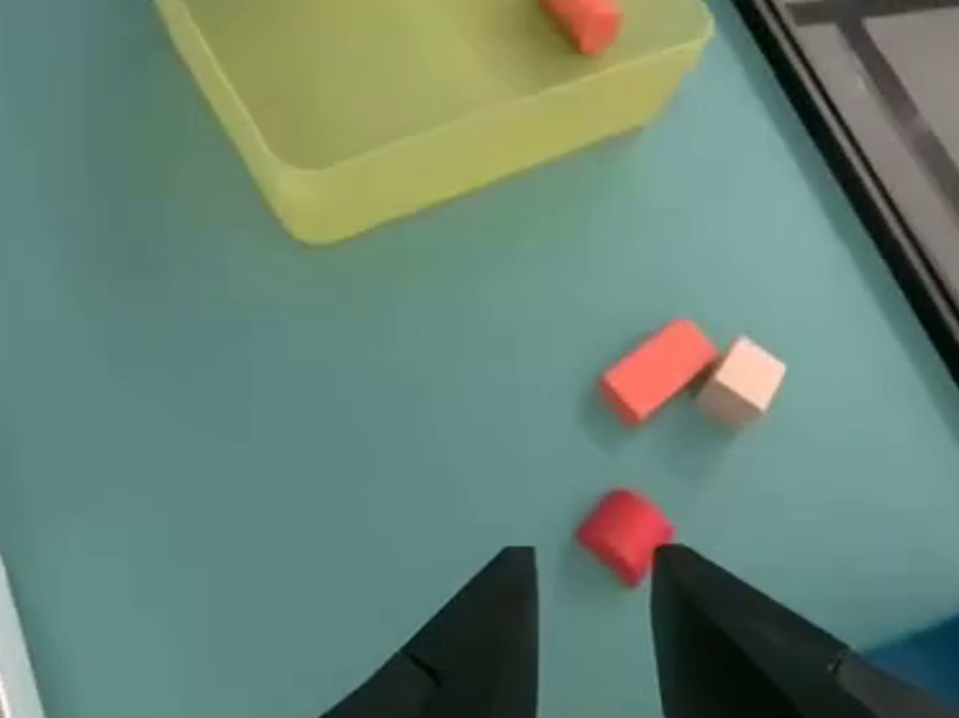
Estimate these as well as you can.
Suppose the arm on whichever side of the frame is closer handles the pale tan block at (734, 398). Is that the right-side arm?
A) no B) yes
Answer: B
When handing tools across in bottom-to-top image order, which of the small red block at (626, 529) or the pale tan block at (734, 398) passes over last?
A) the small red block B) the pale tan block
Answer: B
